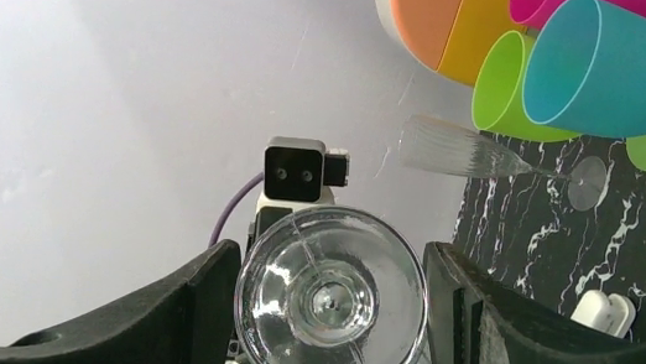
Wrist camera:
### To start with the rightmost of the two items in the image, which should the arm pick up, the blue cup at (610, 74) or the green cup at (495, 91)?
the blue cup

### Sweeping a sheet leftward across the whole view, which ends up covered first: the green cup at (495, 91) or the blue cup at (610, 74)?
the blue cup

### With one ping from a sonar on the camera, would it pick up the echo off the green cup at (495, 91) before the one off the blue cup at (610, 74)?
no

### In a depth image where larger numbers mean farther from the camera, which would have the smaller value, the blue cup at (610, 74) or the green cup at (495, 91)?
the blue cup

